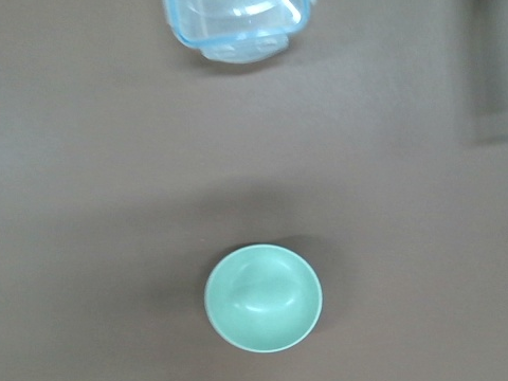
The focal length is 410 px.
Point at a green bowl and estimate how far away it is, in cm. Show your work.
Location: (262, 290)
Opposite edges: (204, 298), (322, 298)
Apparent size = 322 - 204 = 118 px
Physical size ≈ 13.9 cm
Distance = focal length * physical size / apparent size = 410 * 13.9 / 118 = 48.3 cm
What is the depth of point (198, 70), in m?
0.45
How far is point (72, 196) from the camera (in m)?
0.49
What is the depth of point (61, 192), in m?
0.49
